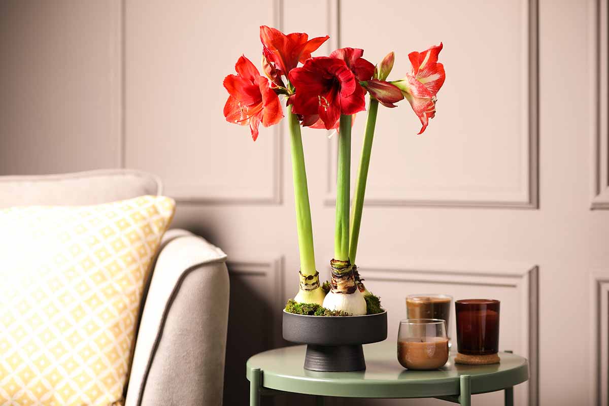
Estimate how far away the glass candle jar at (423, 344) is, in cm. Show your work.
Edge pixels: (396, 344), (448, 344)
Actual span ~ 9.0 cm
Span in pixels = 448 - 396 = 52 px
Focal length ~ 1540 px
Distance = focal length * actual span / span in pixels = 1540 * 9.0 / 52 = 266.5 cm
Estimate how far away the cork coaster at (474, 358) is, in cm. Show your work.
Edge pixels: (454, 358), (500, 359)
Actual span ~ 8.2 cm
Span in pixels = sqrt((500 - 454)**2 + (359 - 358)**2) = 46 px
Distance = focal length * actual span / span in pixels = 1540 * 8.2 / 46 = 274.5 cm
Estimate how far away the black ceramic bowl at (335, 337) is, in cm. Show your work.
Edge pixels: (282, 335), (387, 336)
Actual span ~ 18.0 cm
Span in pixels = sqrt((387 - 282)**2 + (336 - 335)**2) = 105 px
Distance = focal length * actual span / span in pixels = 1540 * 18.0 / 105 = 264.0 cm
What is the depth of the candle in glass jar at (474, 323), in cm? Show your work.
Edge pixels: (477, 298), (477, 355)
Actual span ~ 10.0 cm
Span in pixels = 355 - 298 = 57 px
Distance = focal length * actual span / span in pixels = 1540 * 10.0 / 57 = 270.2 cm
